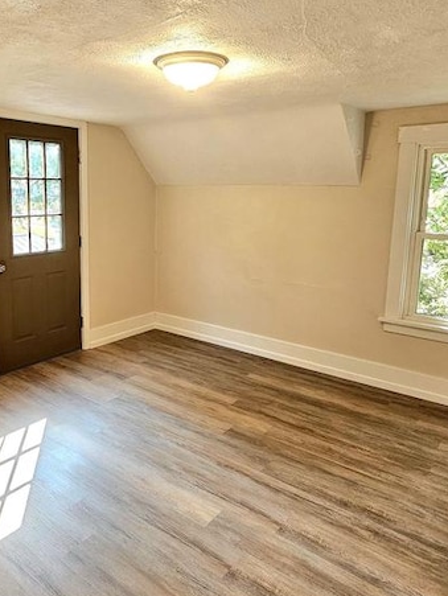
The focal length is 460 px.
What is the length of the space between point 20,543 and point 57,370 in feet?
6.53

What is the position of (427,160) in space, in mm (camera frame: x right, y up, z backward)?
(1432, 1016, -3564)

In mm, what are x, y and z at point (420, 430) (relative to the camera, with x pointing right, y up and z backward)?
(1234, -836, -3354)

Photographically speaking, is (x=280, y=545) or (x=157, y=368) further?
(x=157, y=368)

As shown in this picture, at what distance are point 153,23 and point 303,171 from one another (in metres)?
2.42

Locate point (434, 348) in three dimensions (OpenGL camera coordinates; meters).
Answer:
(1.50, -0.34, -3.76)

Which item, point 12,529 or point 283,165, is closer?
point 12,529

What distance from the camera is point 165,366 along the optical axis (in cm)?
412

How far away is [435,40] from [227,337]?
3.24 metres

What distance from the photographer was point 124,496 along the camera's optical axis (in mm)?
2396

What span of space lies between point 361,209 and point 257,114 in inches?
44.1

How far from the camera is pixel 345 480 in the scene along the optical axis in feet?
8.99

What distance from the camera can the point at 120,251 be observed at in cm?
466

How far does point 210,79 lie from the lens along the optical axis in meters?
2.25

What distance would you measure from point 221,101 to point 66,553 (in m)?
2.79

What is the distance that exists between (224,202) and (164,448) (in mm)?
2534

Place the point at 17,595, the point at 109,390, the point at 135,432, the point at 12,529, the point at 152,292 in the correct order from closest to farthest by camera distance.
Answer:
the point at 17,595 → the point at 12,529 → the point at 135,432 → the point at 109,390 → the point at 152,292

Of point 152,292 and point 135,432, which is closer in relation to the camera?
point 135,432

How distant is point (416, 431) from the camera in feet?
10.9

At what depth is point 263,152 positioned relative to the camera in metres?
3.90

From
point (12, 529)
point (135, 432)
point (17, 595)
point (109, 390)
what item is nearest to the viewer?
point (17, 595)

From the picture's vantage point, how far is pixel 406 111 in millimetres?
3521

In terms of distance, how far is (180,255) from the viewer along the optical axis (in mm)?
4944
